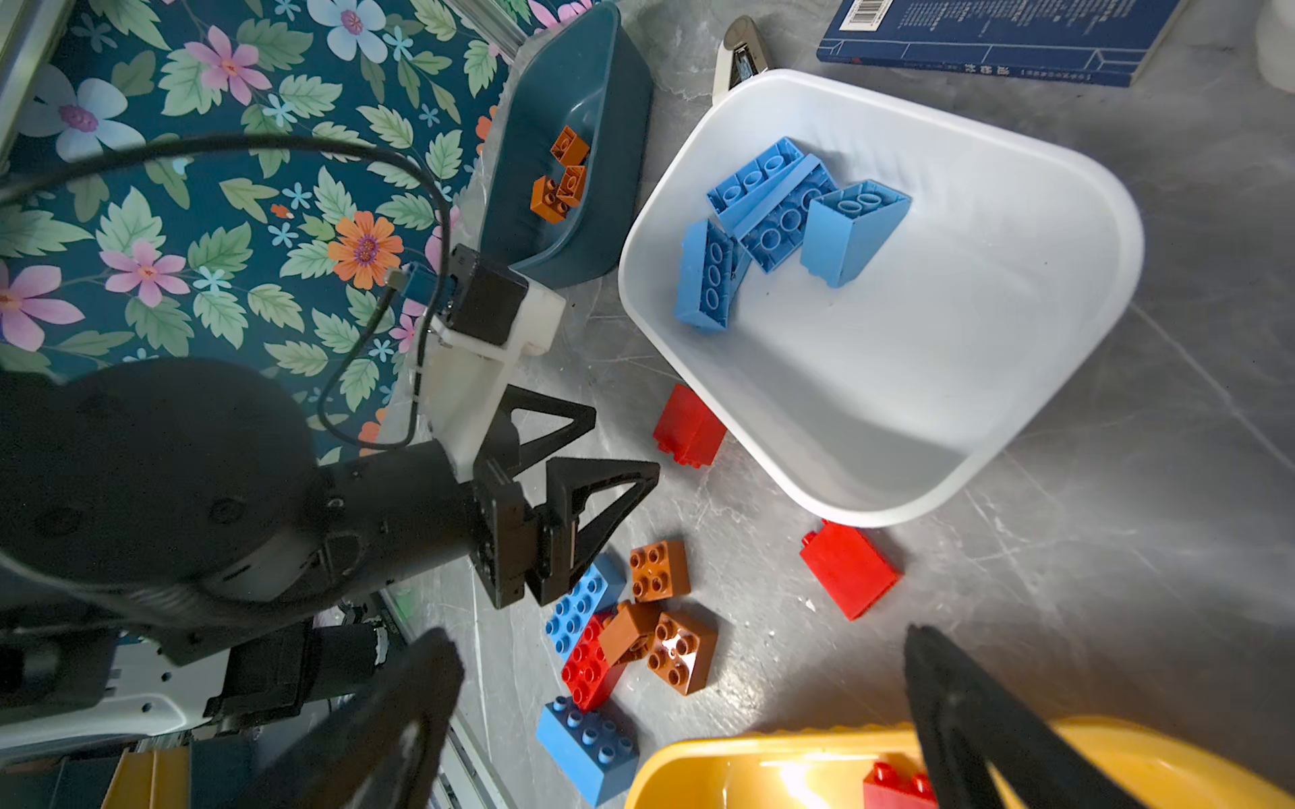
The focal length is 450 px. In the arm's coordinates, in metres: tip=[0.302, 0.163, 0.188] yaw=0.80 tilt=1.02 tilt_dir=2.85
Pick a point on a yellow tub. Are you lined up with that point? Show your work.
Yellow tub: pixel (784, 770)
Going straight down, the gripper lands at: (887, 612)
Error right in the picture ≈ -0.063 m
Error up in the picture ≈ -0.071 m
Picture right, in the arm's axes = (cos(yaw), sin(yaw)) = (cos(0.80), sin(0.80)) = (0.697, 0.717)
Picture up, in the arm's axes = (-sin(yaw), cos(yaw)) = (-0.717, 0.697)
Move = error right × picture right + error up × picture up = -0.063 × (0.697, 0.717) + (-0.071) × (-0.717, 0.697) = (0.007, -0.095) m
Target = tip + move = (0.302, 0.163) + (0.007, -0.095) = (0.309, 0.068) m
Distance to move = √(0.007² + (-0.095)²) = 0.095 m
Lined up (within 0.02 m)? 0.095 ≥ 0.02, so no
